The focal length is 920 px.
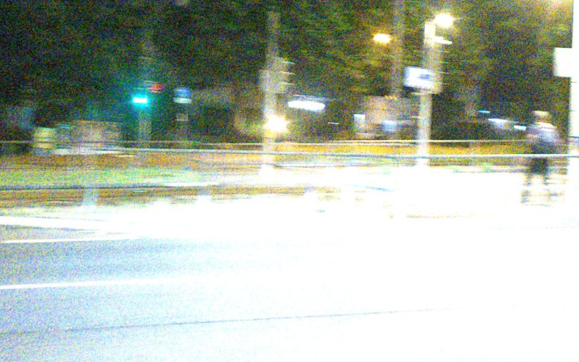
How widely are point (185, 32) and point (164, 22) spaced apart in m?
1.54

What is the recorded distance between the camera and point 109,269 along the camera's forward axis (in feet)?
31.0

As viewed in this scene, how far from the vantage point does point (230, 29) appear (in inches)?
1691

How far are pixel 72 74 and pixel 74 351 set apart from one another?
114ft

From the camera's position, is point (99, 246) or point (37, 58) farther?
point (37, 58)

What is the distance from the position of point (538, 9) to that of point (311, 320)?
3799 cm

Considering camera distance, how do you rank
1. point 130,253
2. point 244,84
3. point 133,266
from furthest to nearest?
point 244,84
point 130,253
point 133,266

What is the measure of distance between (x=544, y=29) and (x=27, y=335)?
36.5 m

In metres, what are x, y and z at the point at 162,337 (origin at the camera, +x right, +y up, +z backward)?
(-0.89, -1.05, -6.58)

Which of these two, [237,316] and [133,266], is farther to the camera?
[133,266]

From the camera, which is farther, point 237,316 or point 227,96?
point 227,96

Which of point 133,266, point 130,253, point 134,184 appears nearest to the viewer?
point 133,266

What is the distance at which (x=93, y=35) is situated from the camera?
139 ft

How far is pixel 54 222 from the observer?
42.3ft

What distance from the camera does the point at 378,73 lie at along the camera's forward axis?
145 feet

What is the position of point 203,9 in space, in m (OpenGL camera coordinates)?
(-4.02, 7.66, -42.86)

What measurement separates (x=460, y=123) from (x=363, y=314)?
54.5 metres

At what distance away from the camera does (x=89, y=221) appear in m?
12.7

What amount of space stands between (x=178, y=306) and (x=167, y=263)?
220 centimetres

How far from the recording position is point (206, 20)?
43263 millimetres

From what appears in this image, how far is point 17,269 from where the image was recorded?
9.26 metres

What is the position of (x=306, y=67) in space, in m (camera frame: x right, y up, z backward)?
(0.83, 5.30, -44.70)

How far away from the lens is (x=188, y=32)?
4368cm
